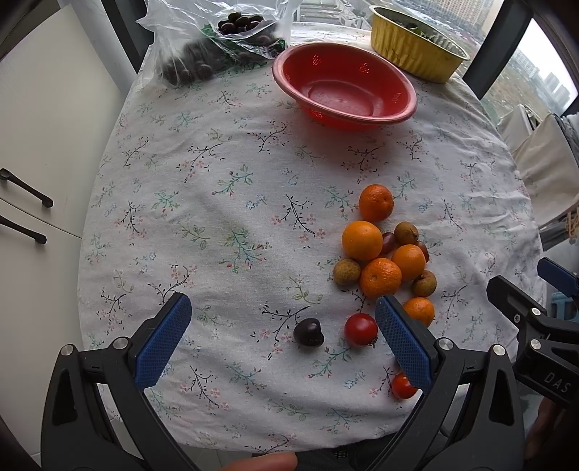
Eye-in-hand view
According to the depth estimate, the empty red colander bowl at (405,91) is 229mm from the camera.
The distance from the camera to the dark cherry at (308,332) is 182mm.
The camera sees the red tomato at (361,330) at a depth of 177mm.
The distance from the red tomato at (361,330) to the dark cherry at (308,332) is 47mm.
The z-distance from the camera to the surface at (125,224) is 228mm.
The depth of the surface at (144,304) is 201mm.
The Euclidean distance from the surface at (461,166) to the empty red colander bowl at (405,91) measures 147mm.
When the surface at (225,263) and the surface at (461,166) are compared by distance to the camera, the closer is the surface at (225,263).
